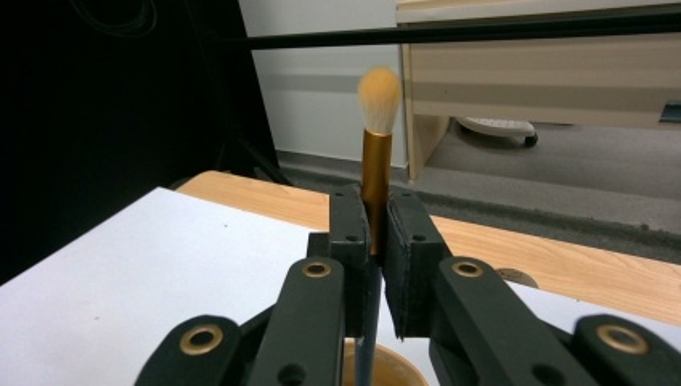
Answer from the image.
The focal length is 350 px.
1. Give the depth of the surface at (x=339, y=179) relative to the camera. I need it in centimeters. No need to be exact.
166 centimeters
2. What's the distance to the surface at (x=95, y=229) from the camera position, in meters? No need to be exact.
0.51 meters
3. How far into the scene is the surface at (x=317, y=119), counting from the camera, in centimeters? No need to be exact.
161 centimeters
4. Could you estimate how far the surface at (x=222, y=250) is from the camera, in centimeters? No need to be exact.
43 centimeters
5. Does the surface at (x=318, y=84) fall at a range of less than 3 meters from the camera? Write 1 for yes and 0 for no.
1
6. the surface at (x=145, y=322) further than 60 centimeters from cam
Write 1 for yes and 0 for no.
0
